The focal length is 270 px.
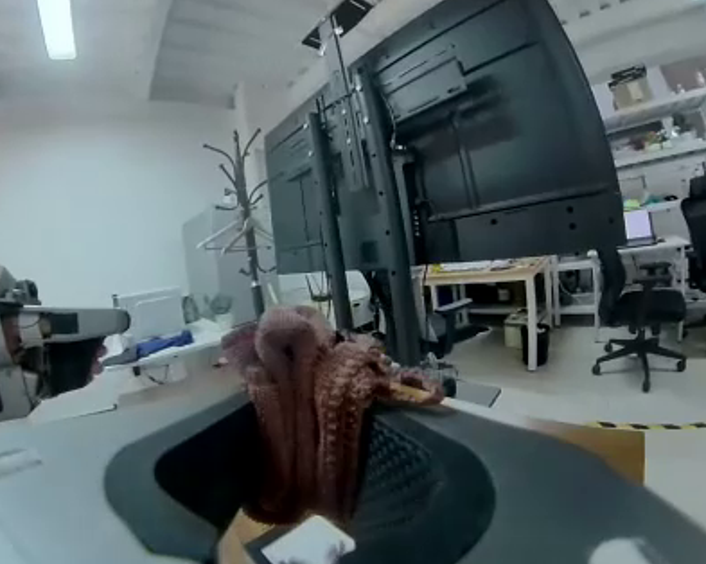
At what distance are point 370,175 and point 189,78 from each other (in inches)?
95.94

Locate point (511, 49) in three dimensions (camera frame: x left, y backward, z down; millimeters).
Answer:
(-363, -432, -479)

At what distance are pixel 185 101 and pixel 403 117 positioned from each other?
2508mm

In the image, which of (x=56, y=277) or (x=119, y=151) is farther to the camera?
(x=119, y=151)

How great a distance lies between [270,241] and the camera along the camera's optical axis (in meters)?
1.282

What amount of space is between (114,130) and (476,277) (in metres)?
3.179

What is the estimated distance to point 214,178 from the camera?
6.930 feet

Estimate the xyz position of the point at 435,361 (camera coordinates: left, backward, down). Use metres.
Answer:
(-0.239, -0.777, 0.230)

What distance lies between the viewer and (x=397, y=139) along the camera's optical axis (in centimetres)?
64.1

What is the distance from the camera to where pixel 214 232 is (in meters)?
1.574

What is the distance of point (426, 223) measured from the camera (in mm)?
666

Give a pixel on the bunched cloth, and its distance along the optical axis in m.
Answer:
(304,383), 0.087 m

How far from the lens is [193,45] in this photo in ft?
4.674

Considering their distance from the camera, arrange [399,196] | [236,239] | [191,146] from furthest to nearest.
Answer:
[191,146] → [236,239] → [399,196]

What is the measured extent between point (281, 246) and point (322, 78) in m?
1.957

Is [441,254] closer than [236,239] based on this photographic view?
Yes

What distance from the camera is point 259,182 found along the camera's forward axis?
2.235 meters

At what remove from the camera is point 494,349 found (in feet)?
7.552
